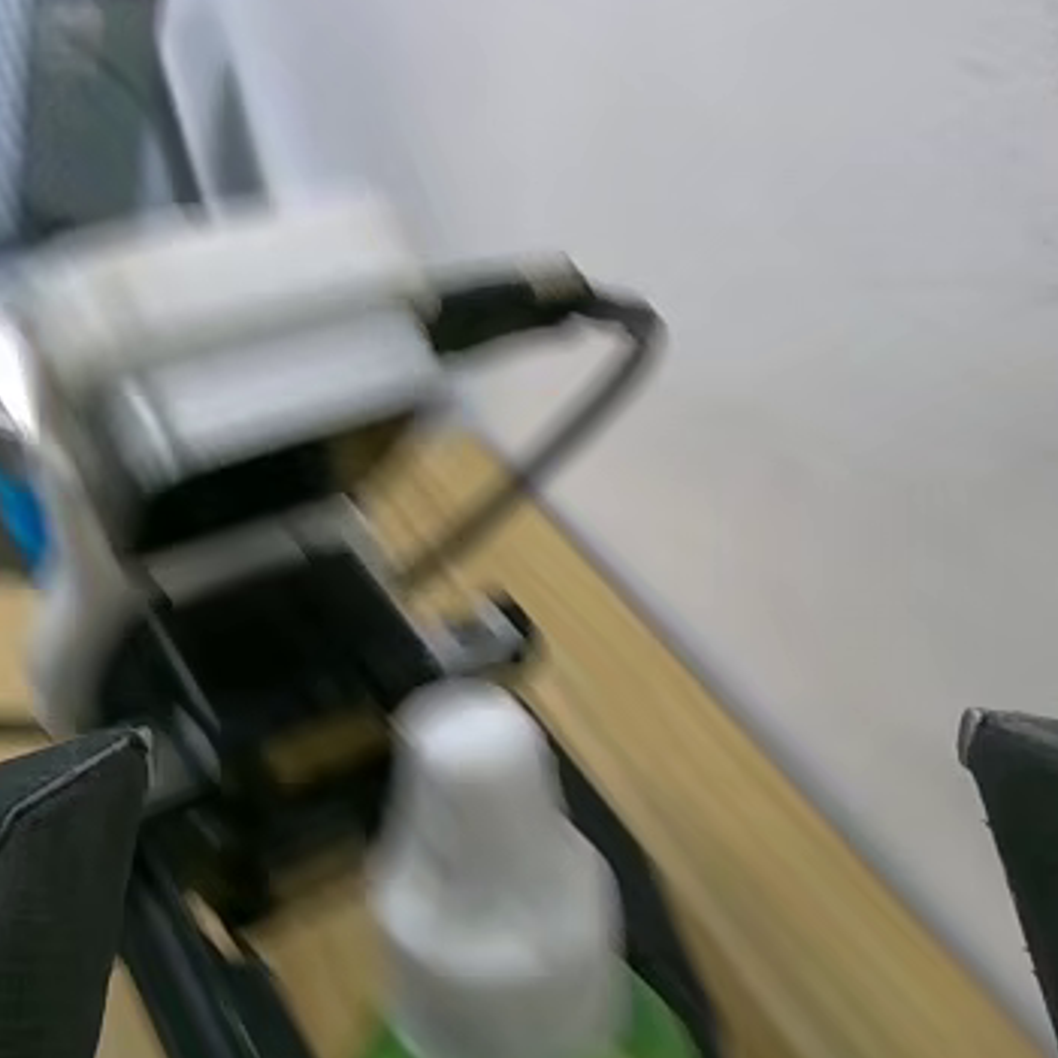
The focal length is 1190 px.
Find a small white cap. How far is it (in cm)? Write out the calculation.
Position in the image: (494, 896)
Edge pixels: (373, 906), (608, 868)
Size in the image = sqrt((608 - 373)**2 + (906 - 868)**2) = 238 px
Real size ~ 2.5 cm
Depth = focal length * real size / size in the image = 1190 * 2.5 / 238 = 12.5 cm
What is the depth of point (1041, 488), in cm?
24.9
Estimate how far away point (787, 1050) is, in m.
0.307
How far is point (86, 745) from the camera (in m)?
0.095
